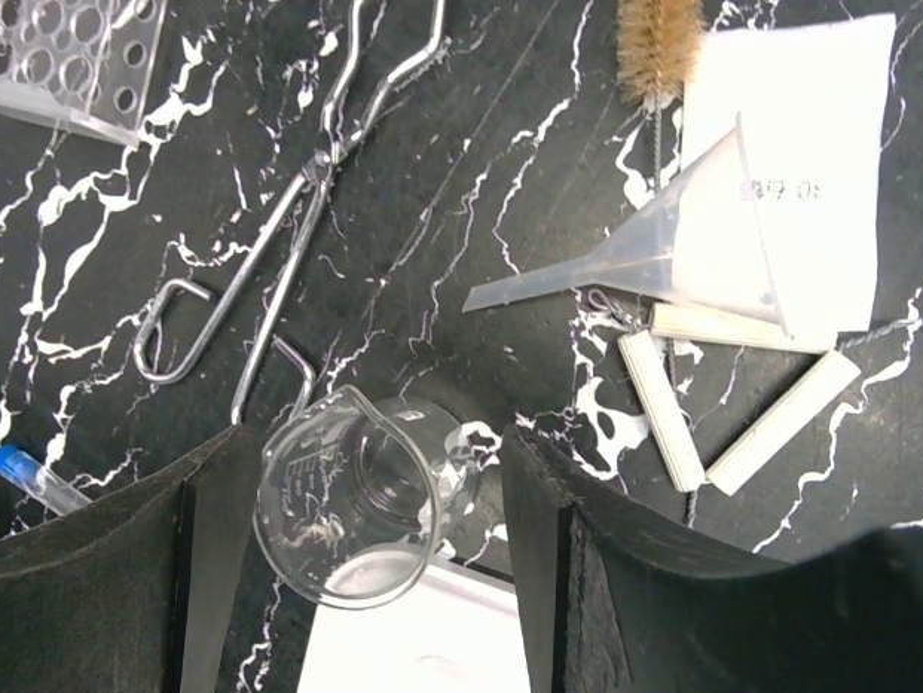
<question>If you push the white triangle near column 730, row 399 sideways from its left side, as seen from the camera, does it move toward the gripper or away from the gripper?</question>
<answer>away from the gripper</answer>
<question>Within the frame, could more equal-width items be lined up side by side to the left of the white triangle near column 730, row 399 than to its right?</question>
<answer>yes</answer>
